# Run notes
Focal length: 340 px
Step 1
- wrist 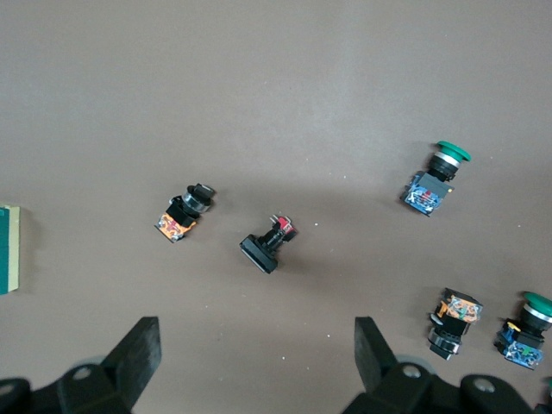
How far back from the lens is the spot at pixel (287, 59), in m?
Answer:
0.385 m
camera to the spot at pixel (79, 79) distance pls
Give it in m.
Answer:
0.422 m
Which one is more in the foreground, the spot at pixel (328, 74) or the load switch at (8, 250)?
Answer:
the spot at pixel (328, 74)
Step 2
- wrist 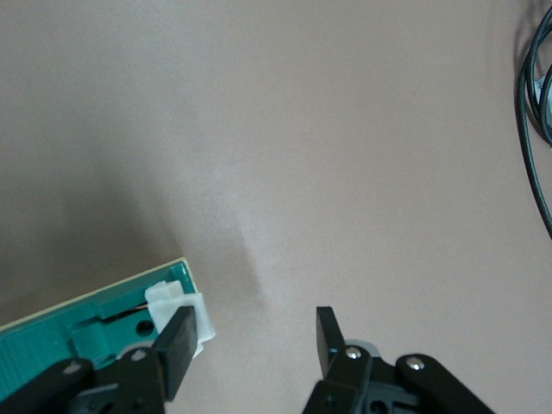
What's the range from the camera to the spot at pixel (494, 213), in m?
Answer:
0.303 m
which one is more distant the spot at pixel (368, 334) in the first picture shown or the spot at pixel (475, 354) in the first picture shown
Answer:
the spot at pixel (475, 354) in the first picture shown
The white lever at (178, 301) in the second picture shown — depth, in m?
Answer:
0.159 m
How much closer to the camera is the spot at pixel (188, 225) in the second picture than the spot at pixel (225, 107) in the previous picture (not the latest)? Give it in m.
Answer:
0.180 m
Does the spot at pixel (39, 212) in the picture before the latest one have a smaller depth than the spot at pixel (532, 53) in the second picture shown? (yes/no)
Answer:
no
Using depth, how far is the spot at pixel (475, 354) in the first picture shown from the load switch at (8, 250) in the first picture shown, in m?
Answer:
0.622 m
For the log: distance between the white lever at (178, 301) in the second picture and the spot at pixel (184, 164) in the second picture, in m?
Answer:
0.099 m
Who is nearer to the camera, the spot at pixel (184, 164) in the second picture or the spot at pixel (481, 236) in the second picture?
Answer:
the spot at pixel (184, 164) in the second picture
